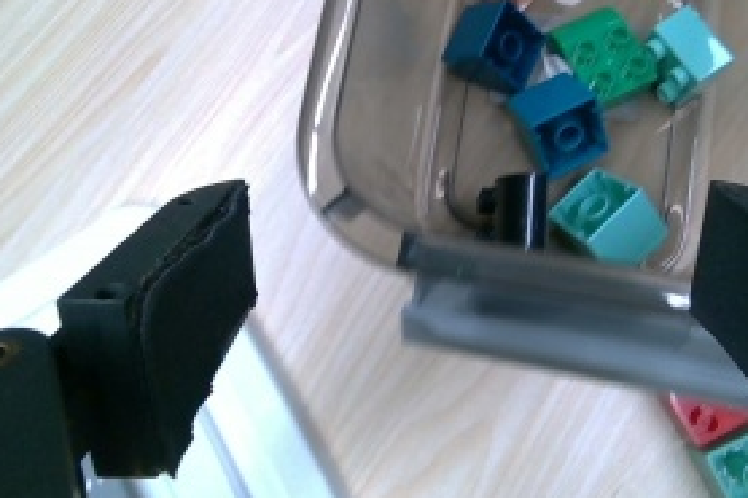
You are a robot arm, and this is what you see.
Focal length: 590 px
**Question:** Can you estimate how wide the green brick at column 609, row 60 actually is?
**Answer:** 0.042 metres

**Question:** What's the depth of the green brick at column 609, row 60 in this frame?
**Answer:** 0.264 metres

